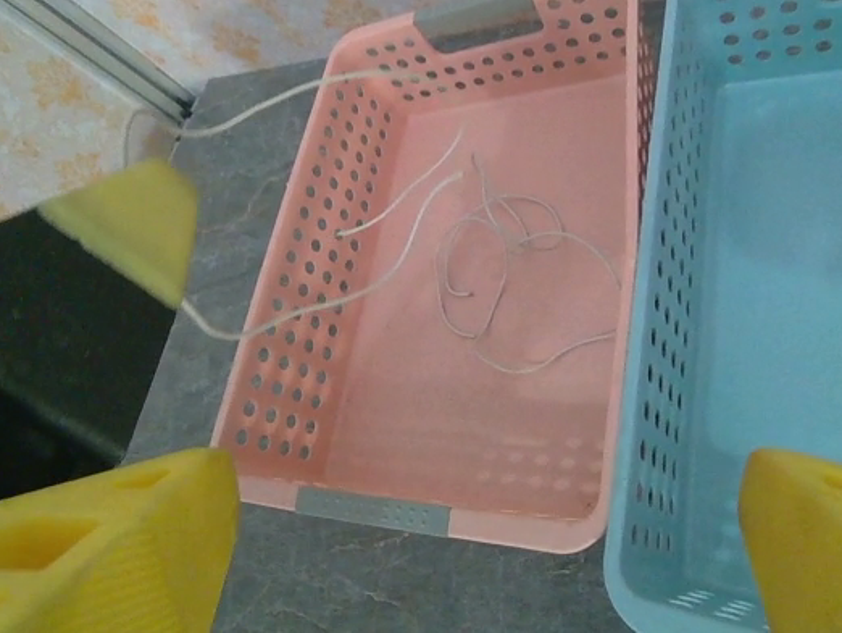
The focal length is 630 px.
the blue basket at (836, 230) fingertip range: 27.4 cm
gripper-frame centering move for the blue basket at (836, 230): right: 17.0 cm; down: 5.7 cm
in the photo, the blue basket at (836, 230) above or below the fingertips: above
